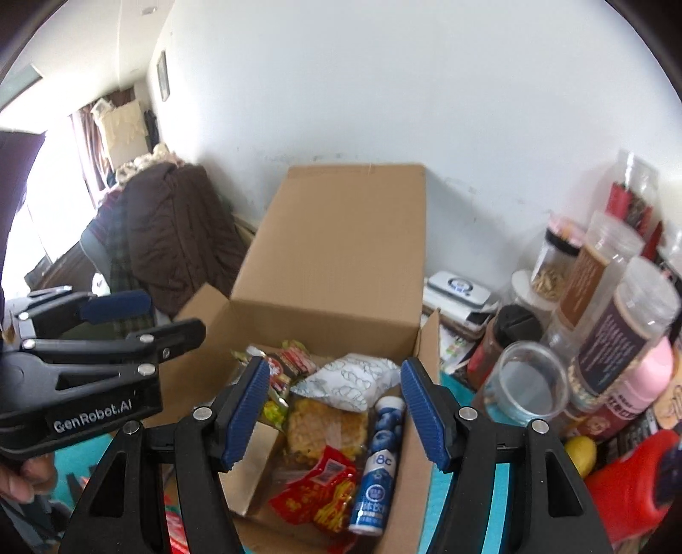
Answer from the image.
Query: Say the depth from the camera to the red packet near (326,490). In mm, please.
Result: It's roughly 186 mm from the lens.
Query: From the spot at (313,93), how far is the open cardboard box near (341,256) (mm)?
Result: Close to 373 mm.
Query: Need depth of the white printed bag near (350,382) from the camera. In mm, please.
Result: Estimated at 235 mm.
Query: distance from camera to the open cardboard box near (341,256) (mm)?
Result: That's 310 mm.
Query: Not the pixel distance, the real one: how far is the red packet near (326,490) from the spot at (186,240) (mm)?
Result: approx 720 mm
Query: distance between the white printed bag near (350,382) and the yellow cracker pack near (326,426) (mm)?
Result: Around 57 mm, point to point.
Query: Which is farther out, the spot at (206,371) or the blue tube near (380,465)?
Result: The spot at (206,371) is the farther one.
